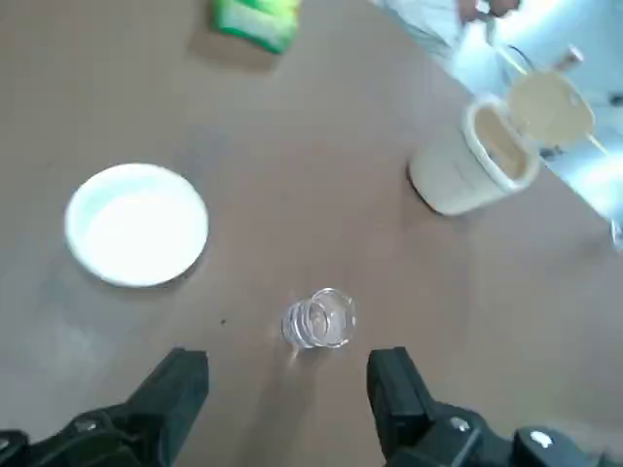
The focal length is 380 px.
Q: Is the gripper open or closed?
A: The gripper is open.
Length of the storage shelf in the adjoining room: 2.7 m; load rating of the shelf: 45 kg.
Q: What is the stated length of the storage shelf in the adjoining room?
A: The stated length of the storage shelf is 2.7 m.
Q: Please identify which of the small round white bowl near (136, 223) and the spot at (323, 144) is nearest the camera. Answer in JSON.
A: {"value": "small round white bowl near (136, 223)"}
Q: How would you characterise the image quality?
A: Slightly soft, with bright glare.
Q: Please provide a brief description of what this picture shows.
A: The picture shows a brownish tabletop viewed from above, with a round white dish, a small clear glass, a white container with its lid open and part of a green package, while two black gripper fingers appear at the bottom edge.
